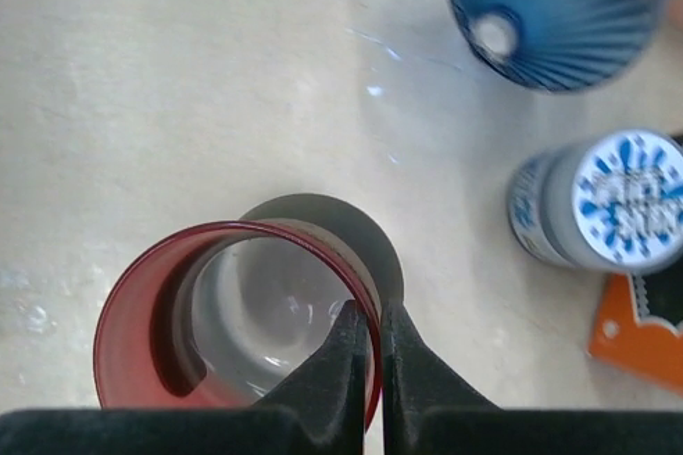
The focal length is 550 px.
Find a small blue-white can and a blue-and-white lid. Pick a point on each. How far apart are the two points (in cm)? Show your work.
Small blue-white can: at (611, 203), depth ≈ 23.6 cm
Blue-and-white lid: at (636, 186), depth ≈ 23.7 cm
Gap across the image ≈ 1.4 cm
Depth gap = 23.7 - 23.6 = 0.1 cm
Distance = sqrt(gap across the image^2 + depth gap^2) = sqrt(1.4^2 + 0.1^2) = 1.4 cm
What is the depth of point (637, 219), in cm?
23.8
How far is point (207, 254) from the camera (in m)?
0.168
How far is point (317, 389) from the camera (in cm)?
8.6
